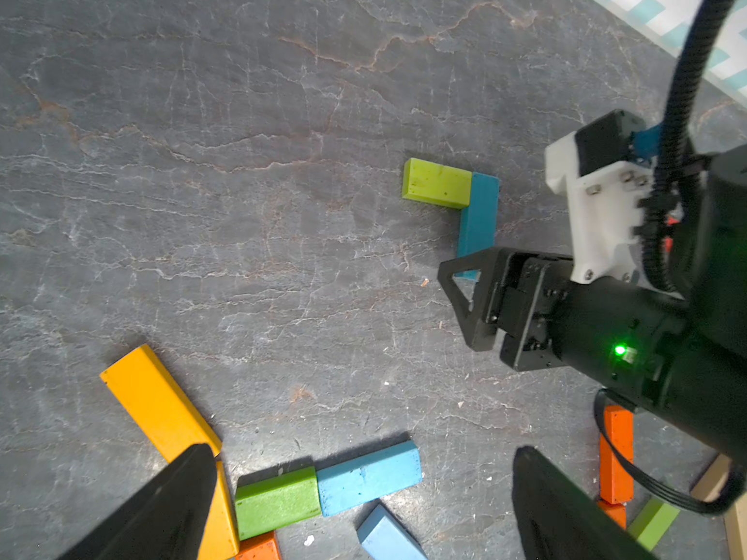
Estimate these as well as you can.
teleop here, will the small yellow block @ x=438, y=184 fit between the pads at 2.7 inches open?

yes

